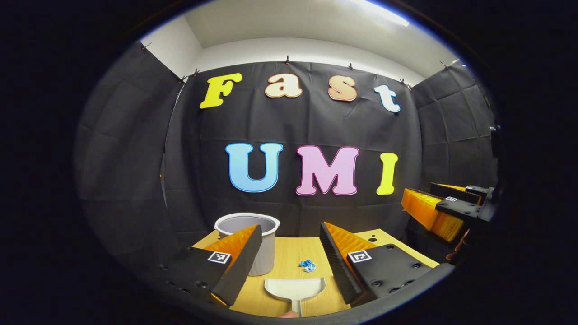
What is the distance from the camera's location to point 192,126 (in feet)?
2.477

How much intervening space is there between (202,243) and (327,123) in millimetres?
983

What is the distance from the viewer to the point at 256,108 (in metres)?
0.766

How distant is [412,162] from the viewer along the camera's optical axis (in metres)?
0.682

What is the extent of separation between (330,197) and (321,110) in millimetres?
550

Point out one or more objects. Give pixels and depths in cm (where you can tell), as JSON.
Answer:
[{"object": "trash", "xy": [307, 265], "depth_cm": 44.6}, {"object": "bin", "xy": [264, 253], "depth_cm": 36.8}, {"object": "dustpan", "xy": [294, 289]}, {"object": "wall", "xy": [135, 158]}]

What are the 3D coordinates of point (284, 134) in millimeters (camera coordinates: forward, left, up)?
(764, 22, 190)

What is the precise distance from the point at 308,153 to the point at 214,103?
70.0 centimetres

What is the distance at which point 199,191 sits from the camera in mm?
746

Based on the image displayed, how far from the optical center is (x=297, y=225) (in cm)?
74.3

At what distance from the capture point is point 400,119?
0.694 meters

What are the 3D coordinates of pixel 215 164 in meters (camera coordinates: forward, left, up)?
(0.753, 0.419, 0.001)

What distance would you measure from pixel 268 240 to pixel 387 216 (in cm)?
78.5

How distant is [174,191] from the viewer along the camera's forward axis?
2.283 feet

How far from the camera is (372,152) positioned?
2.396ft
